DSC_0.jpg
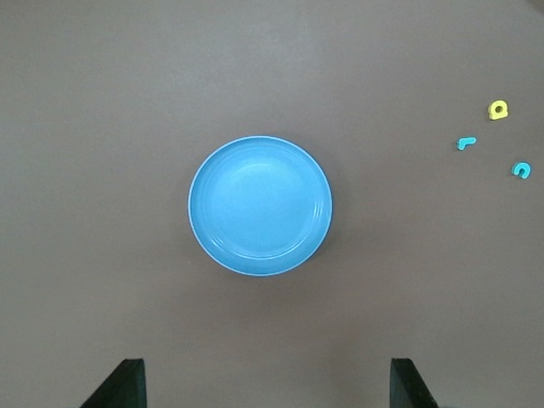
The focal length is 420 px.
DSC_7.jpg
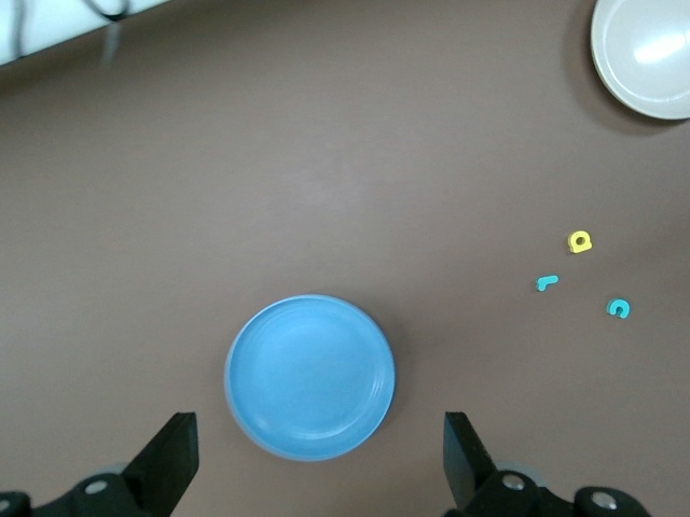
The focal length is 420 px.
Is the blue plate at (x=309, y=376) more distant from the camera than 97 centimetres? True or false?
false
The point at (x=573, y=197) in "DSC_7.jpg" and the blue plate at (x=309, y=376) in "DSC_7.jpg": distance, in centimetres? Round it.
around 39 centimetres
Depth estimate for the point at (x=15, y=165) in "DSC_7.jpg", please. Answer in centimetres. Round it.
around 49 centimetres
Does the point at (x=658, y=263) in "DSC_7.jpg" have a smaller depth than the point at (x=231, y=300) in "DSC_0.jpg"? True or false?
true
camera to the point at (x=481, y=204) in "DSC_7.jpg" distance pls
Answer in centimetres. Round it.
around 51 centimetres
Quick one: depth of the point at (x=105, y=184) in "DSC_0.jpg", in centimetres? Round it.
around 59 centimetres
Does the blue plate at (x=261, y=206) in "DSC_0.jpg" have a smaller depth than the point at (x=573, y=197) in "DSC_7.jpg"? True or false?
false
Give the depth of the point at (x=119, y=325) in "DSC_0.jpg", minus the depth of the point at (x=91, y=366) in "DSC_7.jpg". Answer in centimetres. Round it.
12 centimetres
